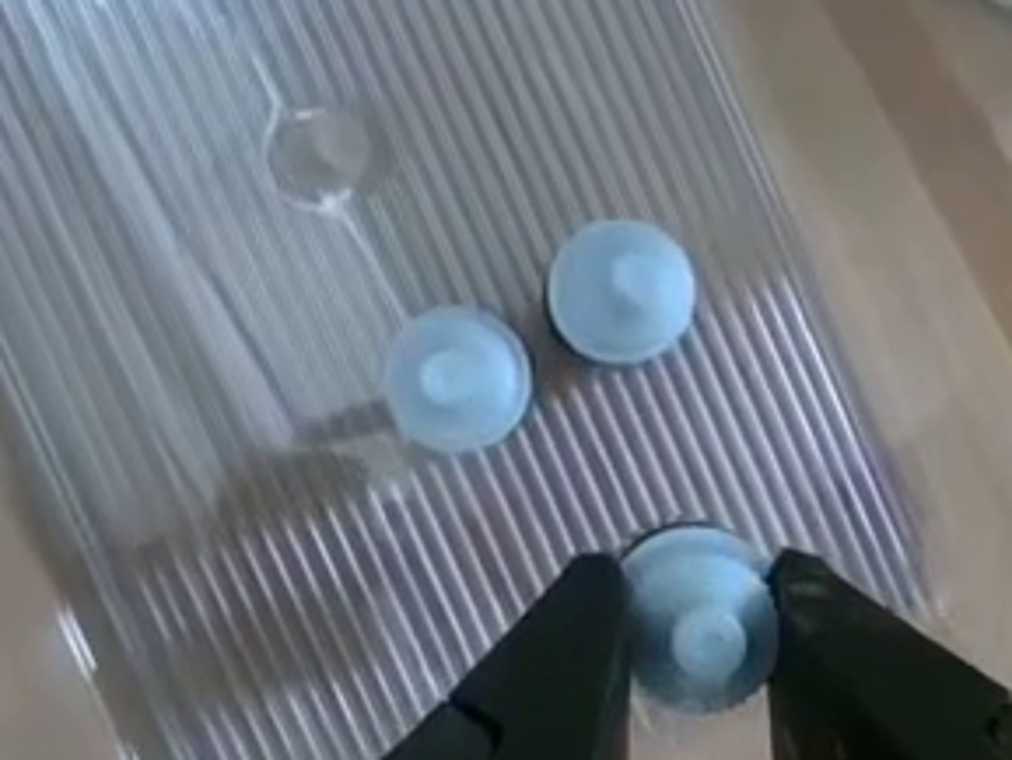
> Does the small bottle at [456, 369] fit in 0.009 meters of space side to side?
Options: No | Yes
No
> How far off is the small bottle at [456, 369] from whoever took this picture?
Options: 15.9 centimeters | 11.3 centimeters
15.9 centimeters
